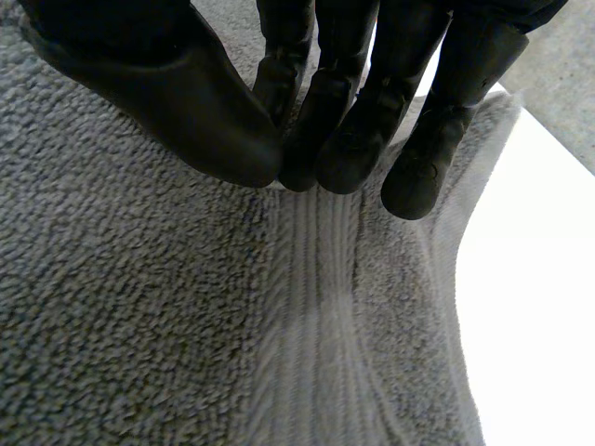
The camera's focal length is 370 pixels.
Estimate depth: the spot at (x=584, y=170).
about 48.7 centimeters
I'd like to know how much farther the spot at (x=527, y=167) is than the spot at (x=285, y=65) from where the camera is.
about 23.2 centimeters
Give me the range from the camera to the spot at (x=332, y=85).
about 13.5 centimeters
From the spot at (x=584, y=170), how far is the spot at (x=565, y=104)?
about 9.9 centimeters
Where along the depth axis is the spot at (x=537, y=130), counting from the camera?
about 48.8 centimeters
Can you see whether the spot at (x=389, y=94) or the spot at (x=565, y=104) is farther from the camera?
the spot at (x=565, y=104)
